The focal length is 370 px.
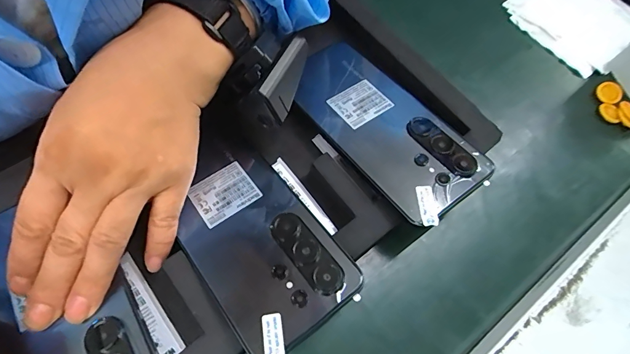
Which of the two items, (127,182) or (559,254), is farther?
(559,254)

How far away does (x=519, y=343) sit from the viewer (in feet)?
0.77

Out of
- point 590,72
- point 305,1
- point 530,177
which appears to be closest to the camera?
point 305,1

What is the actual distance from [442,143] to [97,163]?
217 millimetres

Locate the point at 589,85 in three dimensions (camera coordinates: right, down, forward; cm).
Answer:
(26.5, -8.9, 36.2)

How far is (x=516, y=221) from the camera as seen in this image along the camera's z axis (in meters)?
0.30

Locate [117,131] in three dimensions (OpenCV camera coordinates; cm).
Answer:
(-10.6, -2.5, 20.1)

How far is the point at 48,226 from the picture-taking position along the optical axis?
0.651 feet

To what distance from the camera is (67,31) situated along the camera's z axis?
19.0cm

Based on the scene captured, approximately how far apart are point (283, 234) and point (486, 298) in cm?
15.7

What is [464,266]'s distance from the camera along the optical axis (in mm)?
279

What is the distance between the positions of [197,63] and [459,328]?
0.24 metres

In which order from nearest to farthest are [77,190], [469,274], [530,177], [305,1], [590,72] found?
1. [77,190]
2. [305,1]
3. [469,274]
4. [530,177]
5. [590,72]

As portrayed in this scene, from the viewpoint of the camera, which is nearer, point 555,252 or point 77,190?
point 77,190

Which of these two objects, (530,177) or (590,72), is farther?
(590,72)

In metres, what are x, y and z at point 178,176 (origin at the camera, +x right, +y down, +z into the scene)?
(-0.081, 0.000, 0.223)

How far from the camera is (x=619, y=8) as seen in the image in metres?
0.41

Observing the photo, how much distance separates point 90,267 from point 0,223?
0.268 feet

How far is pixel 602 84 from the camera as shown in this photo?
1.167ft

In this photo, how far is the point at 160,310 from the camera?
0.24 m

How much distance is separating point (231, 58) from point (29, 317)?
18.4 cm

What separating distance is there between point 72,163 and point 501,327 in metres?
0.27

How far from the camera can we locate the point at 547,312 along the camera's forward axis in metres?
0.25
